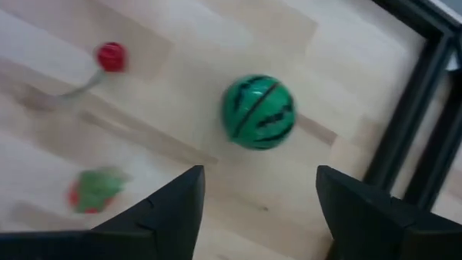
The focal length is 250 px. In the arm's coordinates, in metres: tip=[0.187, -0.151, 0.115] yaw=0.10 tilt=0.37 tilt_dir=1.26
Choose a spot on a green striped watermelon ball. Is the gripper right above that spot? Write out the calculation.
Green striped watermelon ball: pixel (259, 111)
Where the gripper would land: (234, 150)
Offset right in the image ≈ 0.010 m
Offset up in the image ≈ 0.033 m
Image right, in the arm's axes = (cos(yaw), sin(yaw)) = (cos(0.10), sin(0.10)) = (0.995, 0.100)
Image up, in the arm's axes = (-sin(yaw), cos(yaw)) = (-0.100, 0.995)
Move = offset right × image right + offset up × image up = 0.010 × (0.995, 0.100) + 0.033 × (-0.100, 0.995) = (0.007, 0.034) m
New position = tip + move = (0.187, -0.151) + (0.007, 0.034) = (0.194, -0.117) m
Distance to move = √(0.007² + 0.034²) = 0.035 m
Lined up (within 0.02 m)? 0.035 ≥ 0.02, so no
